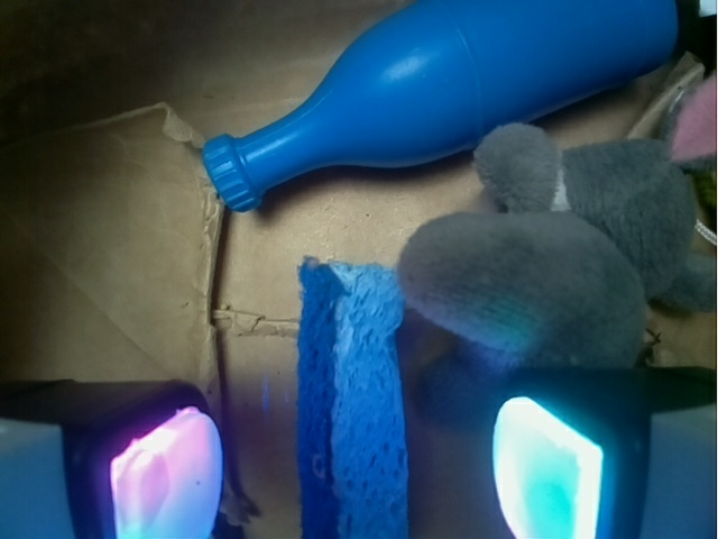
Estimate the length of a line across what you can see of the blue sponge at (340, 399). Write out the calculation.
True span ≈ 1.9 cm
Edges: (298, 399), (402, 399)
Span in pixels = 402 − 298 = 104 px
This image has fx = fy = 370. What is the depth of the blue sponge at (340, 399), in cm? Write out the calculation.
Distance = focal length × true span / span in pixels = 370 × 1.9 / 104 = 6.8 cm
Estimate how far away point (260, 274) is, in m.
0.098
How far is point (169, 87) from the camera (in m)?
0.100
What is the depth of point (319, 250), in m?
0.097
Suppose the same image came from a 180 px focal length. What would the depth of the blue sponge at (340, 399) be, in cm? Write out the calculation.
Distance = focal length × true span / span in pixels = 180 × 1.9 / 104 = 3.3 cm
